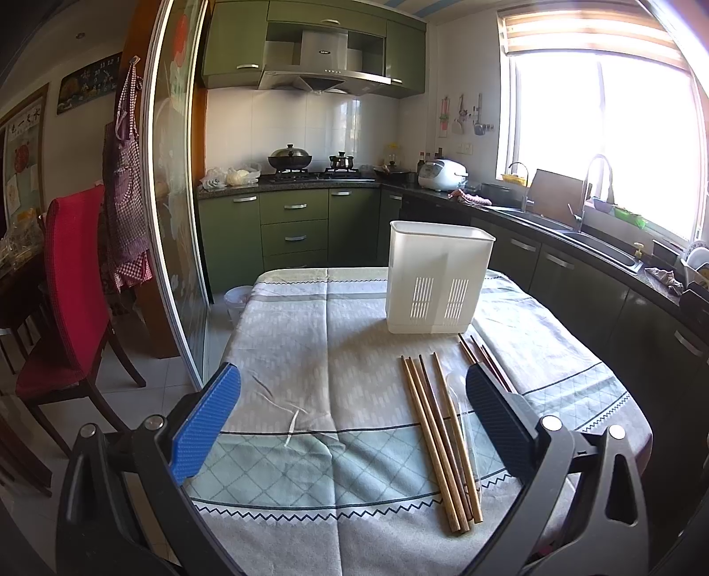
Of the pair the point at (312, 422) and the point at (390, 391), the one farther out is the point at (390, 391).
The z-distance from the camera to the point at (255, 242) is 174.0 cm.
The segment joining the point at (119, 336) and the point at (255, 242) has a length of 122.0 cm.
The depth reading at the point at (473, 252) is 34.2 cm.
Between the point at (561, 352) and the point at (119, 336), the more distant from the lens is the point at (119, 336).
